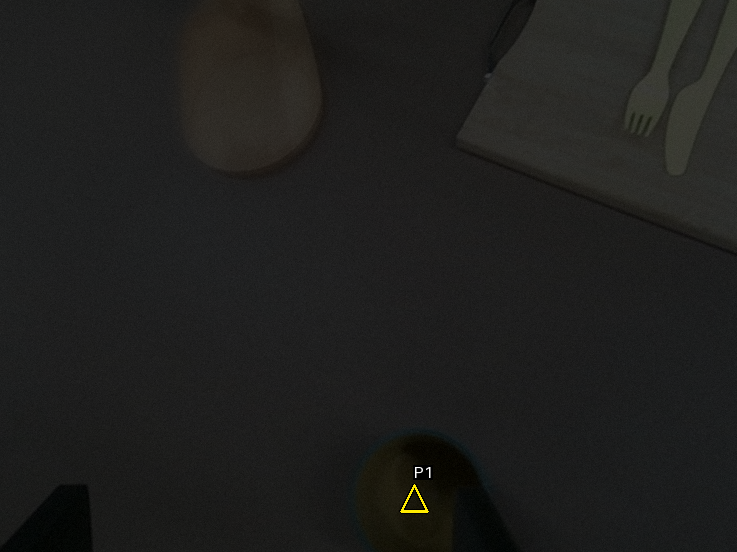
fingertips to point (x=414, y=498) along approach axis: 26cm
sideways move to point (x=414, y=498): 8cm right
